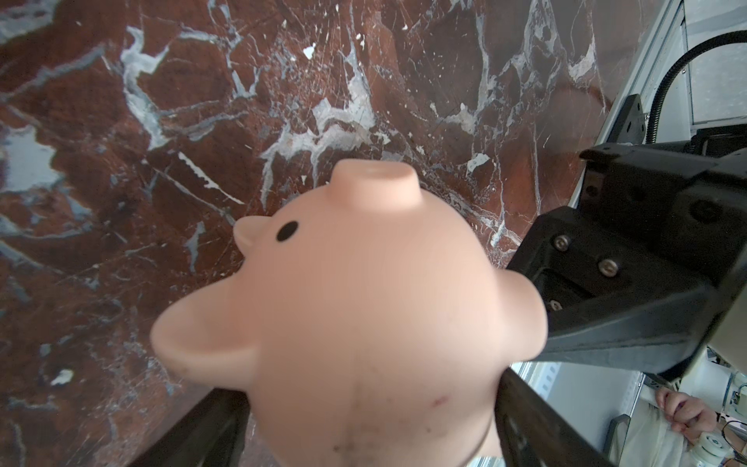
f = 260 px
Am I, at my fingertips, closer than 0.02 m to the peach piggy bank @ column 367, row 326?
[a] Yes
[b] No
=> [b]
